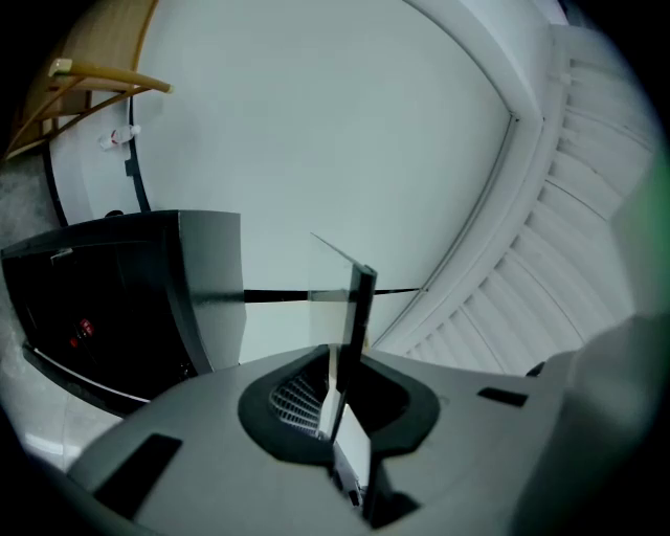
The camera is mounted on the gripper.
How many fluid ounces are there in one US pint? 16 US fluid ounces
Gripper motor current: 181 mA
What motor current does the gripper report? The gripper reports a motor current of 181 mA.
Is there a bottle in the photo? Yes, there is.
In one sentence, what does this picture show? It shows a distorted wide-angle view from a gripper of a room with pale walls, a black box-like unit and some wooden furniture.
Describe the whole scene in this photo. A fisheye view shows a pale wall and a corrugated white surface curving along the right side. On the left are a black, box-like unit with red lights or markings and a light wooden piece of furniture with a clear bottle near it. Part of the grey gripper, with a dark opening and a thin upright plate, fills the bottom of the view.
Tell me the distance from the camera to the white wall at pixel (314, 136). 20.9 inches
